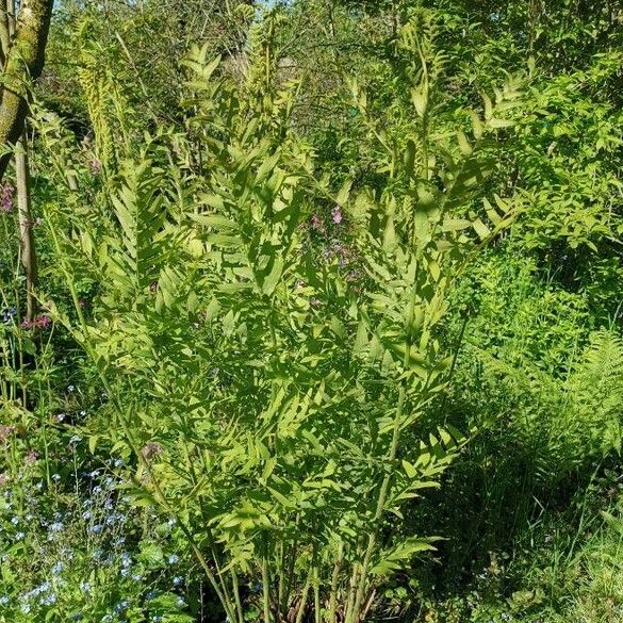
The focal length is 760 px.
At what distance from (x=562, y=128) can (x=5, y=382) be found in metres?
3.06

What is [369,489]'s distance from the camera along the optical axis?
6.28ft

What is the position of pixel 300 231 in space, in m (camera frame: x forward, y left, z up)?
(2.55, 0.04, 0.27)

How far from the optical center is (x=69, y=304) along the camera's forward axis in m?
4.51

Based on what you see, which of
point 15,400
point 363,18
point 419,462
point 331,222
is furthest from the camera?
point 363,18

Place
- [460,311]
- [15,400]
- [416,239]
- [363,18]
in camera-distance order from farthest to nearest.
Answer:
[363,18] → [460,311] → [15,400] → [416,239]

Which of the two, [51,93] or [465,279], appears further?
[51,93]

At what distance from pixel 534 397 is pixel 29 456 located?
2.19m

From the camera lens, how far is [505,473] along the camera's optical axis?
321cm

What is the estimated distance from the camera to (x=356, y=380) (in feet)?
6.04

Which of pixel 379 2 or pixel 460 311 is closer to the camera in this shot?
pixel 460 311

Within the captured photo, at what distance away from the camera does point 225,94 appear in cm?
169

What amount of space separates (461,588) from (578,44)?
348 cm

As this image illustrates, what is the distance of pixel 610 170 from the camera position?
4.28 m

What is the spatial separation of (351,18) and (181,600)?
6391 mm

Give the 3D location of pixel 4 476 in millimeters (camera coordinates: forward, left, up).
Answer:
(2944, 1193, -642)

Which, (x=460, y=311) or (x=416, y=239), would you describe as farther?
(x=460, y=311)

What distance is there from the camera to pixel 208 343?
1816 millimetres

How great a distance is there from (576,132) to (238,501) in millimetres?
3104

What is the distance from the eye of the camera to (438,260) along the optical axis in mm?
1703

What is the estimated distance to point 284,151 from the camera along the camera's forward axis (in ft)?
6.37

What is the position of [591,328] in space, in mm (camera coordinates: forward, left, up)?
(4282, -1584, -96)

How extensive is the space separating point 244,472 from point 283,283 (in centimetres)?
47
